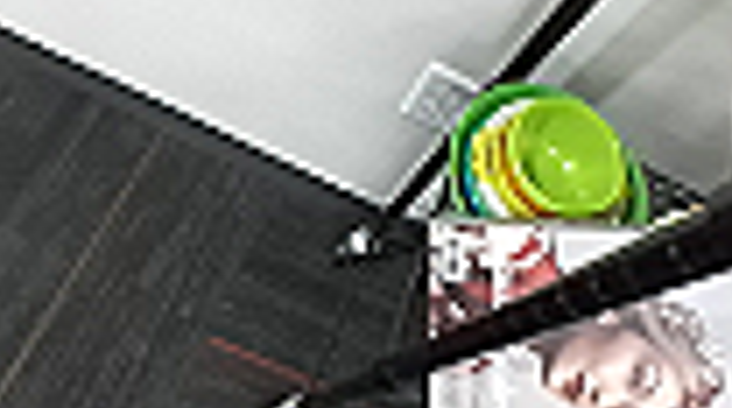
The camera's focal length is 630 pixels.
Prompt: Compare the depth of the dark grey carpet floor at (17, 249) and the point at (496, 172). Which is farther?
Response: The dark grey carpet floor at (17, 249).

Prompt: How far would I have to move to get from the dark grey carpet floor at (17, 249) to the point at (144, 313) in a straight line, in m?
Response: Around 0.226 metres.

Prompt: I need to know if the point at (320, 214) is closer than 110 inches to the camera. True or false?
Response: True.

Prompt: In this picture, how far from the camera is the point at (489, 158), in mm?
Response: Around 548 millimetres.

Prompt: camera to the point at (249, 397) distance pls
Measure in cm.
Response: Around 106.1 centimetres.

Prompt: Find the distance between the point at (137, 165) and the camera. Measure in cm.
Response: Around 115.3 centimetres.

